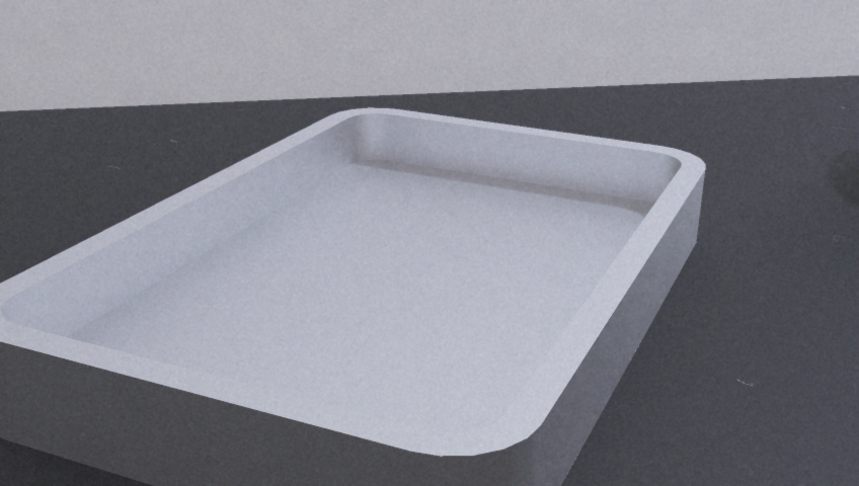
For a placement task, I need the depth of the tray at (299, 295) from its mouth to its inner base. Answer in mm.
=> 17
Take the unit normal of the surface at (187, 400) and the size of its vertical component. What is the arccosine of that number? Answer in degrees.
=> 90
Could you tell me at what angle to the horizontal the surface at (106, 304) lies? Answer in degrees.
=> 89
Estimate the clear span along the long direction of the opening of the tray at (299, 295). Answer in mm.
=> 176
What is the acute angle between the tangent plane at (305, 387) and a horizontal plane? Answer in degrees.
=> 0
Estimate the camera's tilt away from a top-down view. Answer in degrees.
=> 67
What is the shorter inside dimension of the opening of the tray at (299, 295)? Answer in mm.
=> 113
